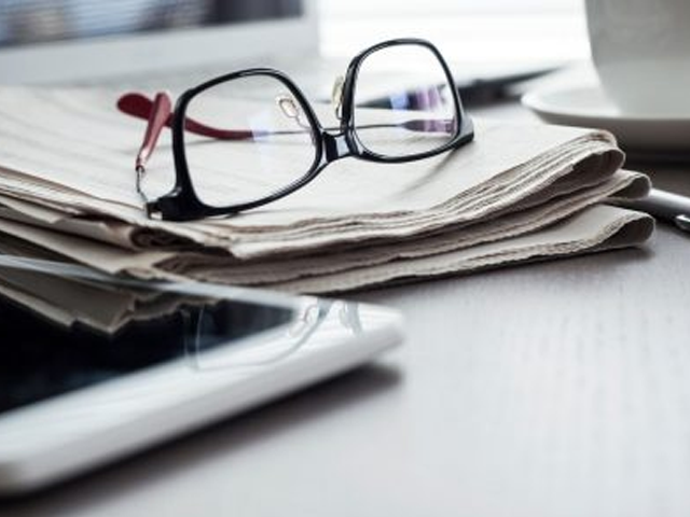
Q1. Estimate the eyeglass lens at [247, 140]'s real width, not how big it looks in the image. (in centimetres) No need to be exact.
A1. 5 cm

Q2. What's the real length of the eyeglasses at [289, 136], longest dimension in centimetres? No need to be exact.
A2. 13 cm

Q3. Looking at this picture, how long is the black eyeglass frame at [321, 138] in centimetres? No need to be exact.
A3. 13 cm

